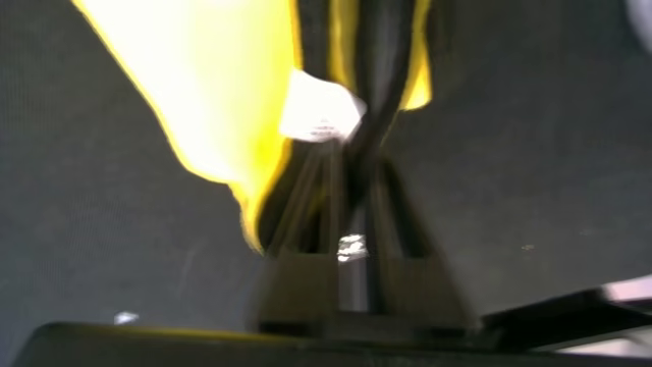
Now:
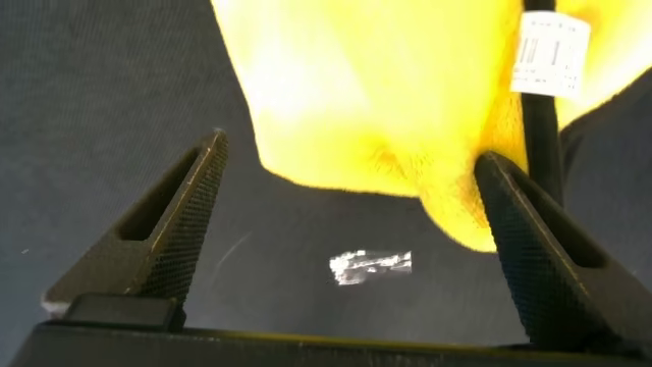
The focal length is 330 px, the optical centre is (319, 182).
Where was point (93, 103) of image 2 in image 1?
[26, 131]
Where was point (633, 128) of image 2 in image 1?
[537, 86]
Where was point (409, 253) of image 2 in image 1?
[359, 236]
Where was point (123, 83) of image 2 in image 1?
[49, 109]
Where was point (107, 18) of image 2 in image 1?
[19, 51]
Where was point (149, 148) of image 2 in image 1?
[88, 166]
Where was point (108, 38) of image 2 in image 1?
[24, 69]
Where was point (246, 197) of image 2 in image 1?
[190, 201]
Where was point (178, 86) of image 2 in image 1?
[100, 105]
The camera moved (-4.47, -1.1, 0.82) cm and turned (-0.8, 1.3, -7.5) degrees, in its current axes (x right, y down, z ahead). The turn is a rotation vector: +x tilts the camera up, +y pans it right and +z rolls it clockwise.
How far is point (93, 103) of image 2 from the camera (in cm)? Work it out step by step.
Match in image 1: (26, 131)
Lens distortion: small
Corrected for the turn = (26, 131) rotated by (0.8, -1.3, 7.5) degrees = (21, 86)
Shift in x = 21 - 93 = -72 px
Pixels from centre = 21 - 319 = -298 px
Depth = (focal length · move right - pixels from centre · move ahead) / shift = (330 · (-4.47) - (-298) · 0.82) / (-72) = (-1475.1 - (-244.36)) / (-72) = -1230.74 / (-72) = 17.1 cm
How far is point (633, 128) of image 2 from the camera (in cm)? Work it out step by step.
Match in image 1: (537, 86)
Lens distortion: small
Corrected for the turn = (537, 86) rotated by (0.8, -1.3, 7.5) degrees = (538, 111)
Shift in x = 538 - 633 = -95 px
Pixels from centre = 538 - 319 = 219 px
Depth = (focal length · move right - pixels from centre · move ahead) / shift = (330 · (-4.47) - 219 · 0.82) / (-95) = (-1475.1 - 179.58) / (-95) = -1654.68 / (-95) = 17.4 cm
